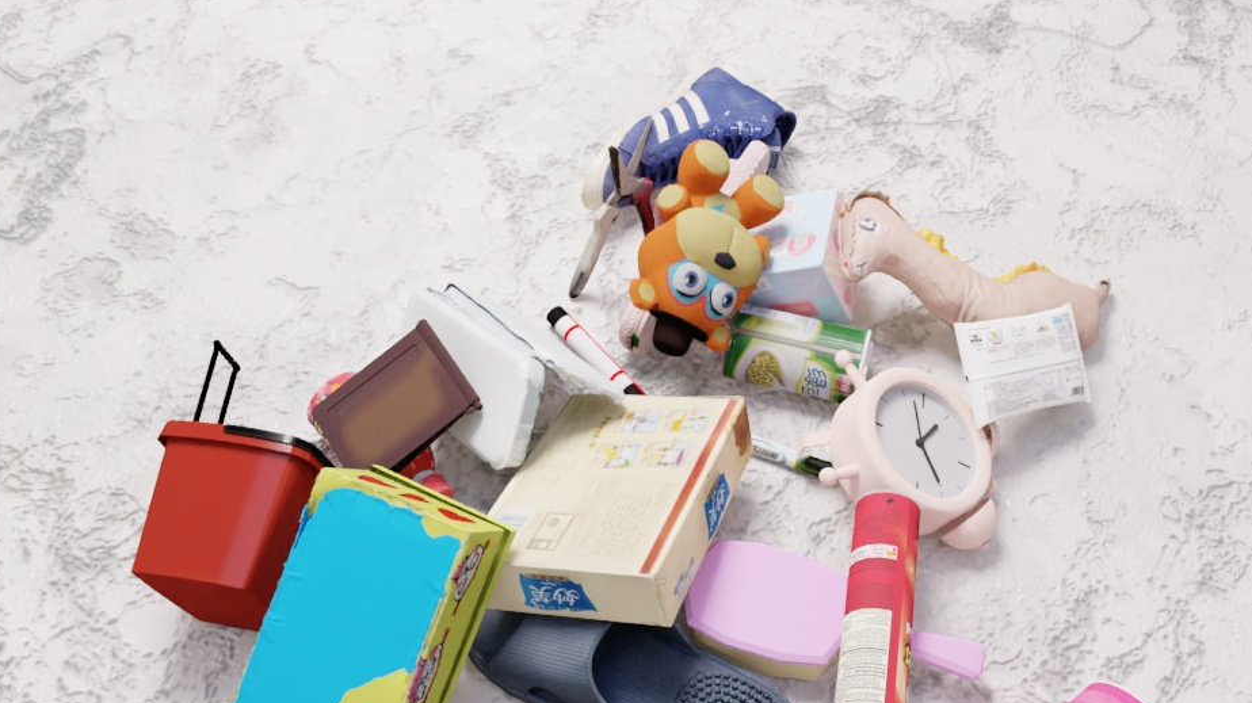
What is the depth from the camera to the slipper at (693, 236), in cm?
112.2
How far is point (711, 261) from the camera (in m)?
0.977
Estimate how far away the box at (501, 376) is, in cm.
100.5
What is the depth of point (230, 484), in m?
0.861
